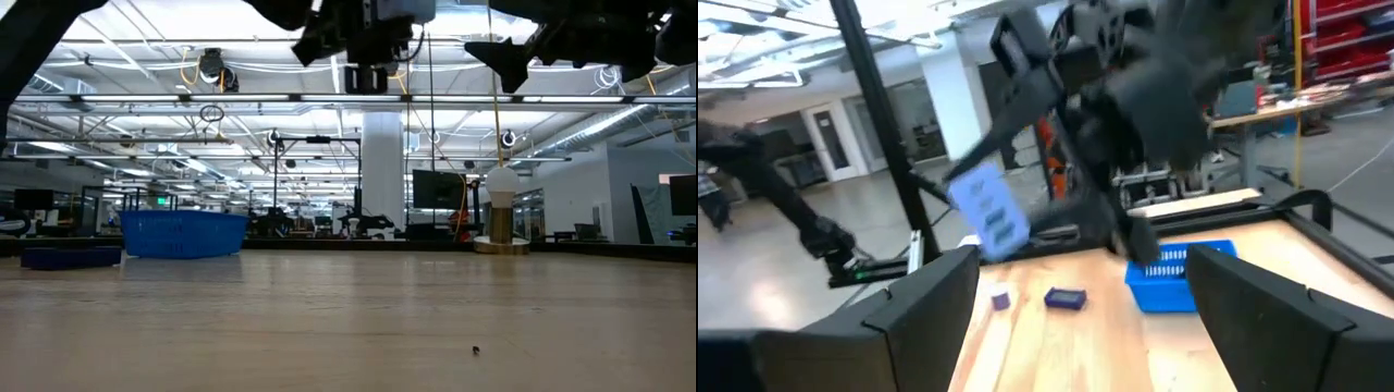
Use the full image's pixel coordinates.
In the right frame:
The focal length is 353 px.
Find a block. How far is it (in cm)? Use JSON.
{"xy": [988, 212], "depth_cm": 19.2}
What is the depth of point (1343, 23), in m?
3.802
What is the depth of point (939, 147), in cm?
548.0
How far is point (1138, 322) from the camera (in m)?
0.493
